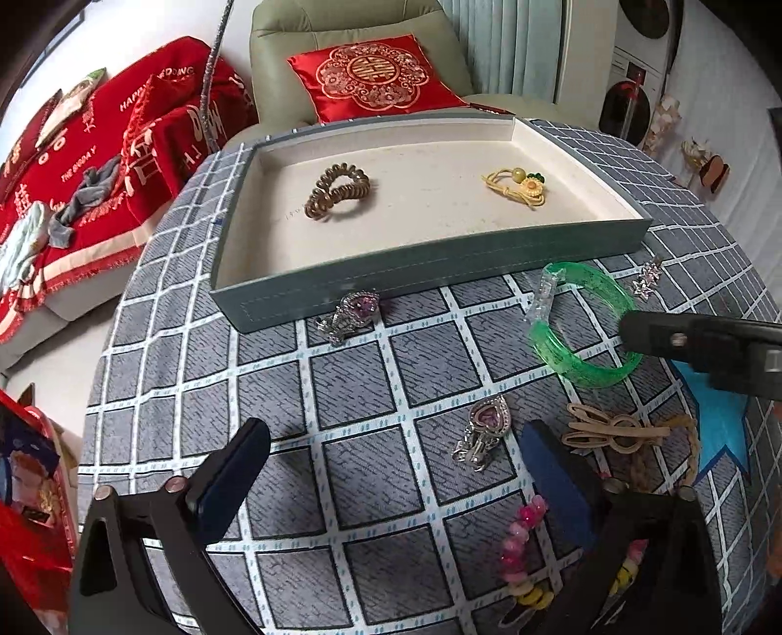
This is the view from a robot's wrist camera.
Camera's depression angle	54°
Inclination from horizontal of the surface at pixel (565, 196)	1°
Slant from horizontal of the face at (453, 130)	84°
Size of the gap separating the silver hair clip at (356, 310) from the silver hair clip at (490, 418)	6.3 centimeters
